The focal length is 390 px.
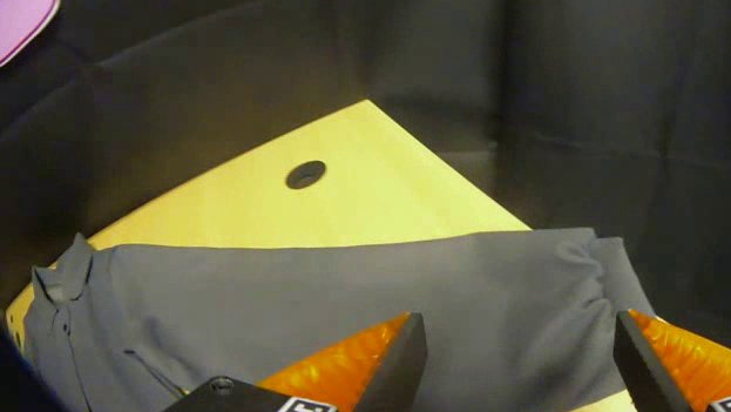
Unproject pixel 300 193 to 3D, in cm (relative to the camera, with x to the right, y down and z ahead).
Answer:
(-8.3, -1.6, 47.2)

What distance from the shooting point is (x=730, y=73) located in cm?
27.0

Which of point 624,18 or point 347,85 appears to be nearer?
point 624,18

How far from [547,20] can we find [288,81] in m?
0.397

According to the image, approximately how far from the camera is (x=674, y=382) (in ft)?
0.221

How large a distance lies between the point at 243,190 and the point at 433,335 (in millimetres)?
363

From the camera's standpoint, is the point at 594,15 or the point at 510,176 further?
the point at 510,176

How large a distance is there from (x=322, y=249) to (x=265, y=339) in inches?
4.34

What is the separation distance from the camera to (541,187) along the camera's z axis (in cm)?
59.1

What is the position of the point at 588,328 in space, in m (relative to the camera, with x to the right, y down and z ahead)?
(0.130, 0.093, 0.195)

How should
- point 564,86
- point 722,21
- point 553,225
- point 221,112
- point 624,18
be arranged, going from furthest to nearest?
point 553,225
point 221,112
point 564,86
point 624,18
point 722,21

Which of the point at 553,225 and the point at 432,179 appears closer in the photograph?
the point at 432,179

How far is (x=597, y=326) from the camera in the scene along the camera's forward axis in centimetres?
19.2

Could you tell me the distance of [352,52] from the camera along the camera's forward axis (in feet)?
1.747

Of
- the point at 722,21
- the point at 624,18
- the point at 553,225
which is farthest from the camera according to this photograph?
the point at 553,225

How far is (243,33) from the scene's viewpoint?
451 millimetres

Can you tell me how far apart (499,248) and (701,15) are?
42.8 centimetres

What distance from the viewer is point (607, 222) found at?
20.65 inches

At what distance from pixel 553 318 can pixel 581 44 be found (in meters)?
0.431

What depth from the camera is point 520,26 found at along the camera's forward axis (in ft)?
1.547

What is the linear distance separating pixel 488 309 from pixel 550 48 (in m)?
0.434

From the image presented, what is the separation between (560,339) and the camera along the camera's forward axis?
200 millimetres

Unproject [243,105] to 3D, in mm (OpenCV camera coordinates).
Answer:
(-194, -157, 530)
